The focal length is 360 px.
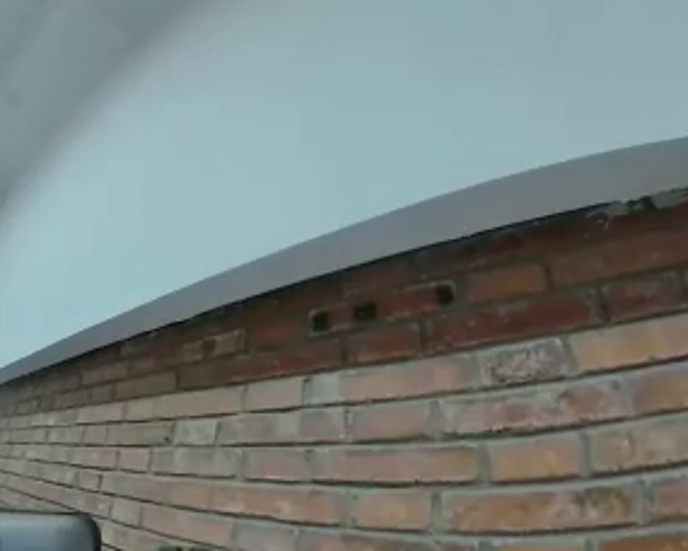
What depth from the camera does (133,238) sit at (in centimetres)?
75.8

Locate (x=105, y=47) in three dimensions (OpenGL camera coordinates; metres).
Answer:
(-1.124, 1.333, -1.632)

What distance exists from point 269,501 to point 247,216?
18.43 inches

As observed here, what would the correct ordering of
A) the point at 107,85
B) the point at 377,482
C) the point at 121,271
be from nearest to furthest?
1. the point at 377,482
2. the point at 121,271
3. the point at 107,85

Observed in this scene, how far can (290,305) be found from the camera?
2.196 feet

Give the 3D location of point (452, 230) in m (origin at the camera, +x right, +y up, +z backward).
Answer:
(0.149, 0.062, -0.548)

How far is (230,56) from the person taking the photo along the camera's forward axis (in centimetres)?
97.4

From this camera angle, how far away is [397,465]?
1.550ft

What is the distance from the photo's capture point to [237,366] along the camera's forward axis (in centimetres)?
65.0

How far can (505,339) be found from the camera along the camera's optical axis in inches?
20.27

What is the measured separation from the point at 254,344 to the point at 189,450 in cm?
24.3

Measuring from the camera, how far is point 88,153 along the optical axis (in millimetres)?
1255

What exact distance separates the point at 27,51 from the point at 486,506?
2647 mm

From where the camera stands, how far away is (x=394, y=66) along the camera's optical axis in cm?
64.9

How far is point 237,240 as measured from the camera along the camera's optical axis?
596 mm

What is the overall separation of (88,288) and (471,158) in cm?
83.6

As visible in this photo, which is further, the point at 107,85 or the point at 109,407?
the point at 107,85

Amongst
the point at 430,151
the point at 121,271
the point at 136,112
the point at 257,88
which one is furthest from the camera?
the point at 136,112

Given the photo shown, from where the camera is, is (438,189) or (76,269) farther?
(76,269)

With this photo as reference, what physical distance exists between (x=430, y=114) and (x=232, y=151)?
1.249 ft

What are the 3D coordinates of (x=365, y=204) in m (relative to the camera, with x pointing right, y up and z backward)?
(0.030, 0.095, -0.527)

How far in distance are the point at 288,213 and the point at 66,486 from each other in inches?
35.18

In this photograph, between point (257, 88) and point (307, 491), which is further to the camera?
point (257, 88)
